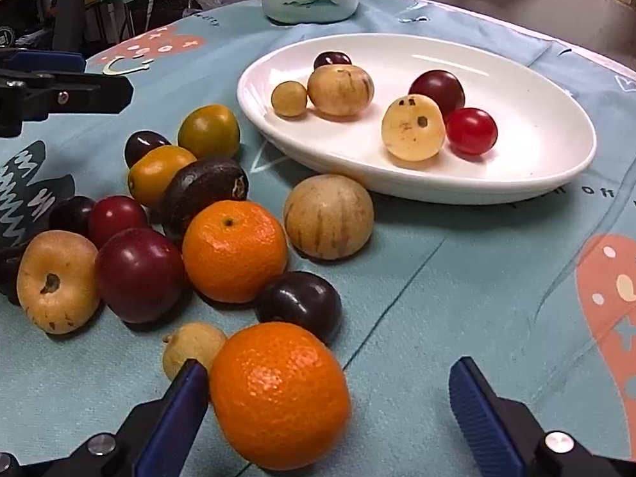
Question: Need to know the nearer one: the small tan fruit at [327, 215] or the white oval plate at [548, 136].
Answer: the small tan fruit

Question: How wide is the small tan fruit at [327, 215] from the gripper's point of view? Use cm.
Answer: 4.0 cm

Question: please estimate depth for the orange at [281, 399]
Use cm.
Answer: 9.8 cm

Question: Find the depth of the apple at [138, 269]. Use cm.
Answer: 14.1 cm

